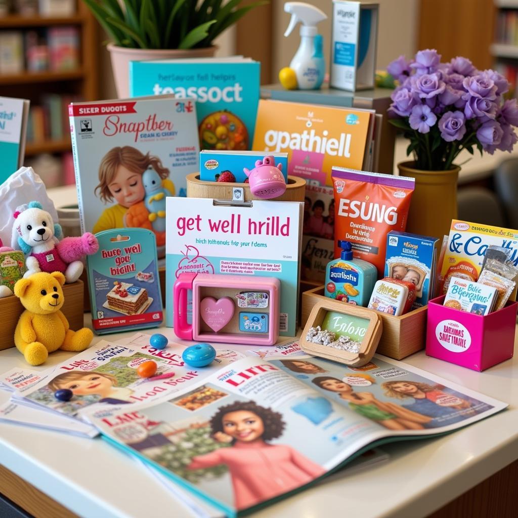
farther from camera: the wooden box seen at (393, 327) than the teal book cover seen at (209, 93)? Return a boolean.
false
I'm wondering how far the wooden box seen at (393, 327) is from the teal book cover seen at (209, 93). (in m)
0.52
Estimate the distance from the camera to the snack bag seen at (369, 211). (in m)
1.51
